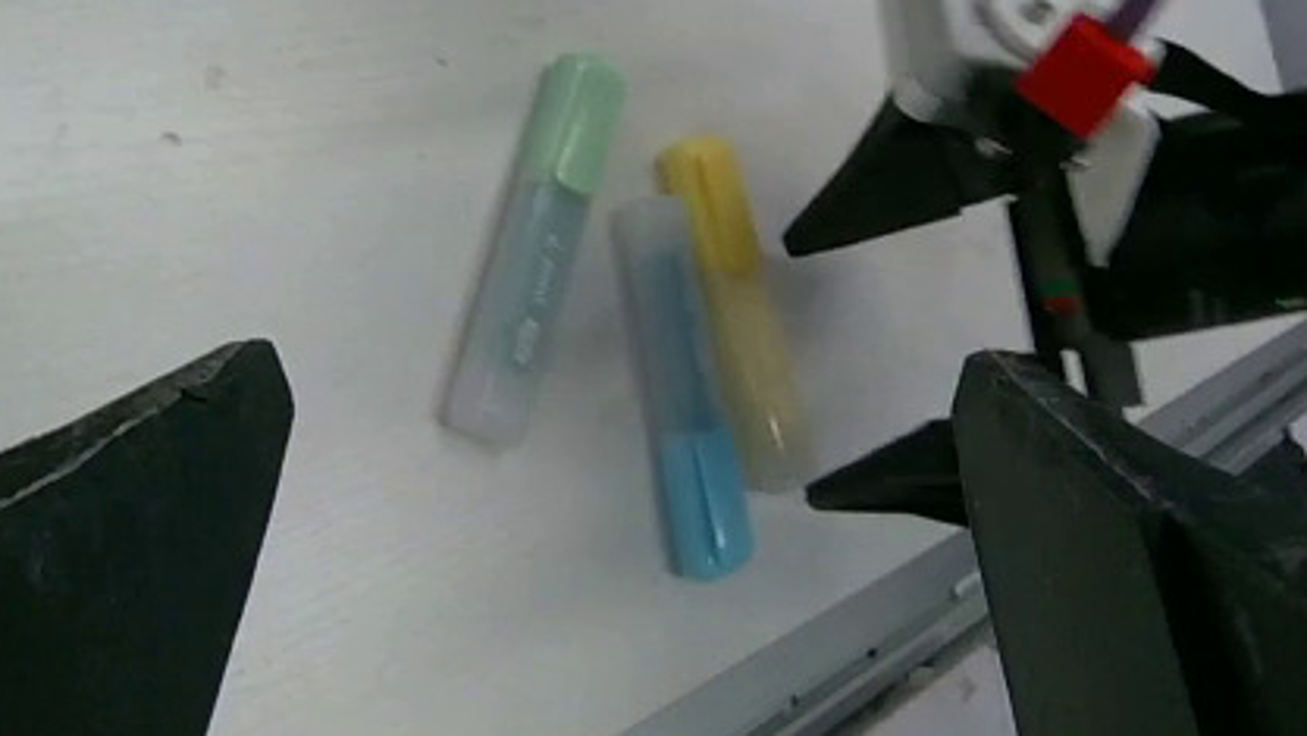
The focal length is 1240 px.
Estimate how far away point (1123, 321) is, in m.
0.297
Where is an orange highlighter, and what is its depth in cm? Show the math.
Pixel: (700, 173)
Edge pixels: (689, 138), (792, 487)
Size in pixels = sqrt((792 - 689)^2 + (487 - 138)^2) = 364 px
Physical size: about 11.7 cm
Distance = focal length * physical size / size in pixels = 1240 * 11.7 / 364 = 39.9 cm
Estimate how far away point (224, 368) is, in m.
0.134
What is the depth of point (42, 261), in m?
0.272
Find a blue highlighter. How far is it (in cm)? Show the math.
Pixel: (700, 474)
Edge pixels: (651, 198), (718, 577)
Size in pixels = sqrt((718 - 651)^2 + (577 - 198)^2) = 385 px
Physical size: about 11.6 cm
Distance = focal length * physical size / size in pixels = 1240 * 11.6 / 385 = 37.4 cm
